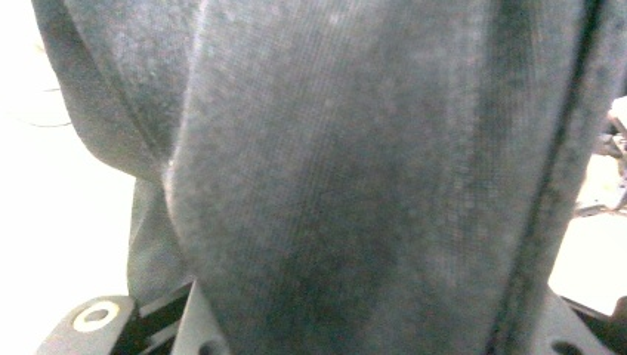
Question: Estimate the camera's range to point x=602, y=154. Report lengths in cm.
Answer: 37

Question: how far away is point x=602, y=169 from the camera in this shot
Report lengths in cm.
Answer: 36

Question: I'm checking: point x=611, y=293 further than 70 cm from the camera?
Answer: Nope.

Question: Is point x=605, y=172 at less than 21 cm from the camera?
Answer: Nope.

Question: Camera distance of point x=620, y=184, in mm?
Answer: 346

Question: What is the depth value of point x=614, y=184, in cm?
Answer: 35

